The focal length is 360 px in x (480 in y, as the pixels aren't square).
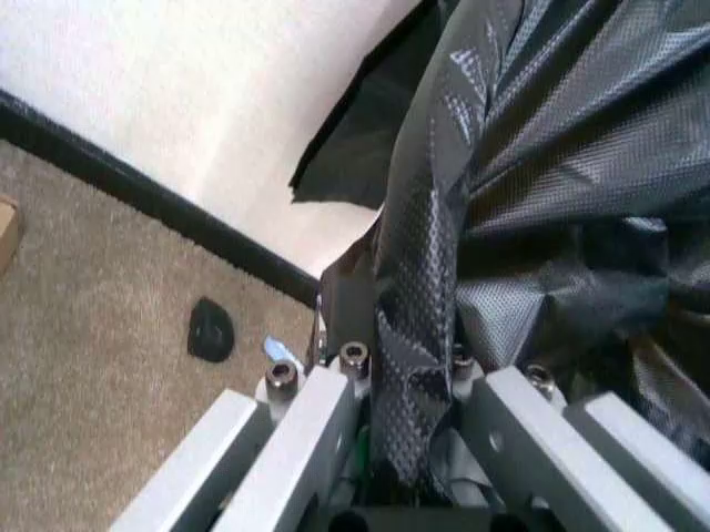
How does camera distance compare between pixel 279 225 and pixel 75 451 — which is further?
pixel 279 225

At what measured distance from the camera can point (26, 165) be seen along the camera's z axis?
37.7 centimetres

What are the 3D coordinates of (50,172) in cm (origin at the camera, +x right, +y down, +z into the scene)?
(-33.3, -8.0, 39.0)

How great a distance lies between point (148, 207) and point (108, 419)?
0.610 ft

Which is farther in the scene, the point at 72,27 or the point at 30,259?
the point at 30,259

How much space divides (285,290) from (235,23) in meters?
0.310

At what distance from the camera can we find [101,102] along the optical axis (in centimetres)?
34.3

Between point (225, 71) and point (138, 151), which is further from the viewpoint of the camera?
point (138, 151)

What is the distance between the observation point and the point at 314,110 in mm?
347

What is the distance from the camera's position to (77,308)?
1.214 feet

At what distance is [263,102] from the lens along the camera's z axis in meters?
0.341

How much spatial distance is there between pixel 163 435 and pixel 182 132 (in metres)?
0.245

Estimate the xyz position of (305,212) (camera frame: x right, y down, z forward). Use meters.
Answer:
(-0.058, -0.053, 0.443)

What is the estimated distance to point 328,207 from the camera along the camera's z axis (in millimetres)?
438

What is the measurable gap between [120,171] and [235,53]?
0.192 m

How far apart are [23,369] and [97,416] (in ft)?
0.226

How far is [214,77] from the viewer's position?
0.322 m

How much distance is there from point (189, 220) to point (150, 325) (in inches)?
4.17

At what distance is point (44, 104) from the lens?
13.69 inches

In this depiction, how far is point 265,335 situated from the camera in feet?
1.677

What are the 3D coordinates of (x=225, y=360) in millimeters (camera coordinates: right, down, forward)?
(-164, 88, 461)
